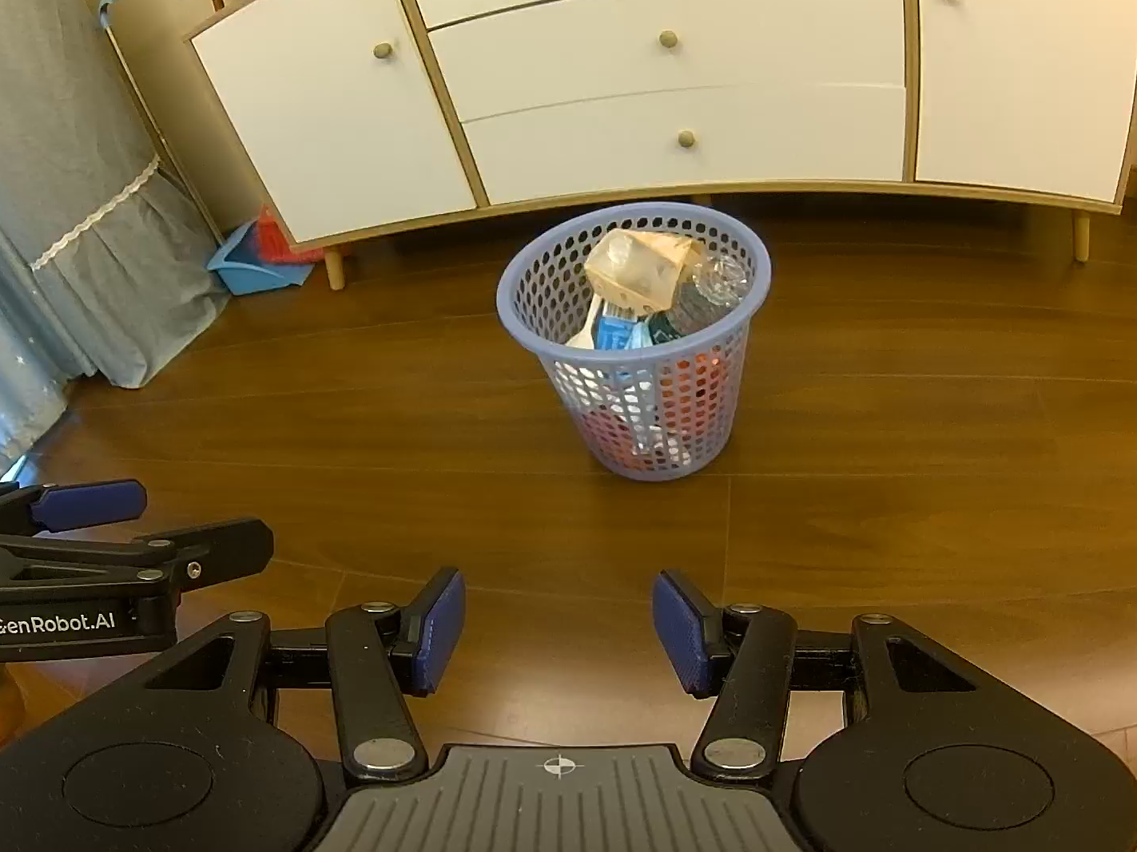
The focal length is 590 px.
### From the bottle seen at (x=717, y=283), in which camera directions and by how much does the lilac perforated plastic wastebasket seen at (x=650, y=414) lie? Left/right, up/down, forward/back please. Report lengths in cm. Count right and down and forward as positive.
(-5.5, +10.4, +1.2)

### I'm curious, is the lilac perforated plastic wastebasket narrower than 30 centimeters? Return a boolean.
True

